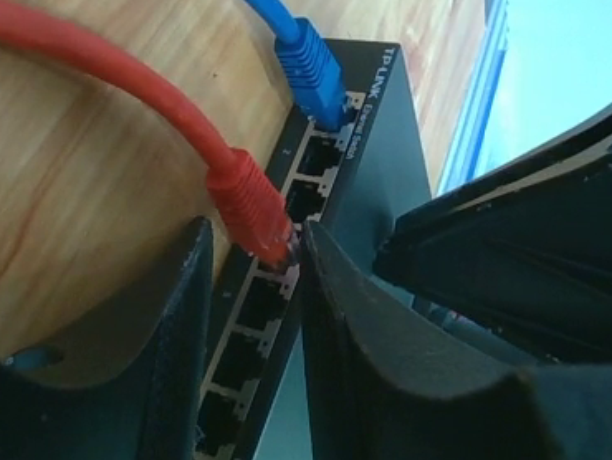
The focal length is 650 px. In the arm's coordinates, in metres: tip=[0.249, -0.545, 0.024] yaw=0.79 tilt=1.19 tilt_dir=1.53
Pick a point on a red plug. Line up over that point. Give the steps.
Red plug: at (248, 201)
Spot straight below the gripper: (252, 235)
Error right in the picture ≈ -0.006 m
Error up in the picture ≈ 0.010 m
Picture right, in the arm's axes = (cos(yaw), sin(yaw)) = (cos(0.79), sin(0.79)) = (0.704, 0.710)
Picture up, in the arm's axes = (-sin(yaw), cos(yaw)) = (-0.710, 0.704)
Move = error right · picture right + error up · picture up = -0.006 · (0.704, 0.710) + 0.010 · (-0.710, 0.704) = (-0.011, 0.003) m
Goal = tip + move = (0.249, -0.545) + (-0.011, 0.003) = (0.238, -0.542) m
Length of the move = √((-0.011)² + 0.003²) = 0.011 m
Lined up to begin with (within 0.02 m)? 0.011 < 0.02, so yes
